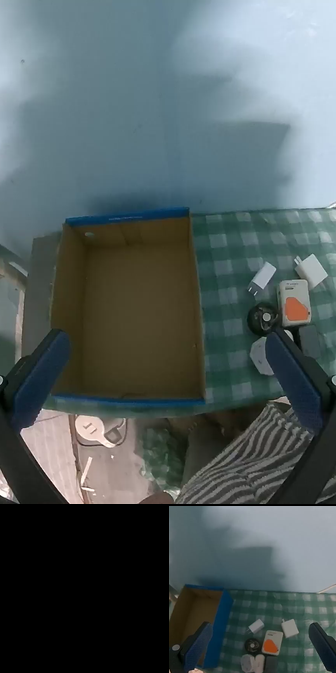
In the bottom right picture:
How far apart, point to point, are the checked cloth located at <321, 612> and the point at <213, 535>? 48.7 cm
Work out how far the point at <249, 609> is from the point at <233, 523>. 33.8 cm
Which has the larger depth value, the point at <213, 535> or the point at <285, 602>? the point at <285, 602>
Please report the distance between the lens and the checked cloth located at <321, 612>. 41.2 cm
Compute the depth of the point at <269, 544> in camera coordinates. 30.9 cm
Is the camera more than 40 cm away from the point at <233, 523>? no
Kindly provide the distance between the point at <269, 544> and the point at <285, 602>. 26.0 cm
